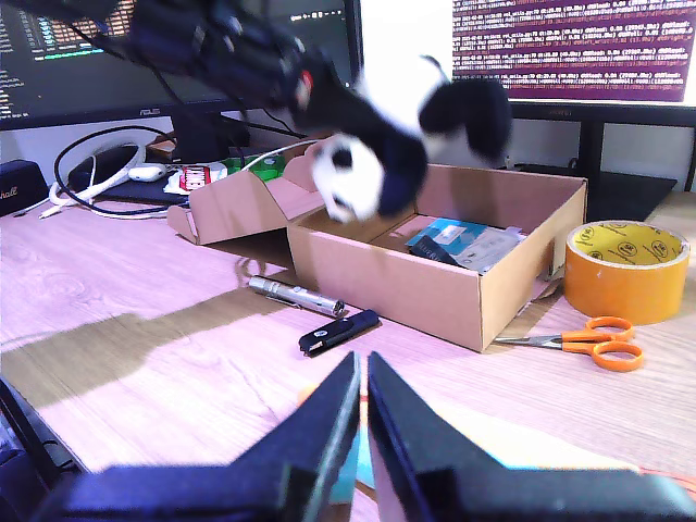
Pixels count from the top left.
Comparing how far the silver torch seen at column 295, row 295 and the spot at column 346, row 94 are from the camera, the farther is the silver torch seen at column 295, row 295.
Comparing how far the tape roll seen at column 625, row 266 and the spot at column 313, row 272 are from the camera, the farther is the spot at column 313, row 272.
The range from the camera to the black stick seen at column 339, row 332 is 40.5cm.
Relative to the camera, the panda toy seen at column 375, row 147 sits at a depth of 39.7cm.
The estimated distance from the spot at column 11, row 409 to the cardboard box seen at column 435, row 287 is 95.7cm.
The picture puts the spot at column 290, row 385 at a depth of 37.0cm.
The direct distance between the silver torch seen at column 295, row 295 and the black stick seen at column 339, row 332 works out to 7.7cm.
By my estimate, the spot at column 181, row 439 is 33.7cm from the camera.
